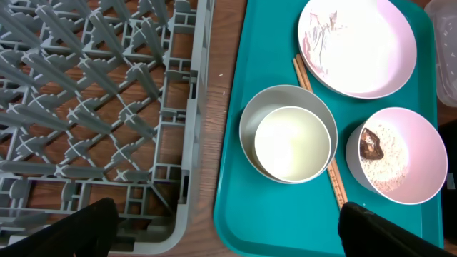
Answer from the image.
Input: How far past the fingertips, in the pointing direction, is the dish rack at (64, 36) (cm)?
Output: 21.0
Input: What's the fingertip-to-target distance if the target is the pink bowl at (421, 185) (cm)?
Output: 32.1
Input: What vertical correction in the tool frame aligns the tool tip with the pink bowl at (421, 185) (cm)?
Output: down 12.3
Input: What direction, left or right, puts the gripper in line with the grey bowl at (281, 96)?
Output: right
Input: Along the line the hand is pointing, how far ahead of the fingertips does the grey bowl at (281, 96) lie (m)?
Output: 0.211
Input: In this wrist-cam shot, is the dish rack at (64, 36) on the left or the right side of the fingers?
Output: left
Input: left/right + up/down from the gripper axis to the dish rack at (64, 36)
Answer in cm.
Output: left 18.7 / up 5.3
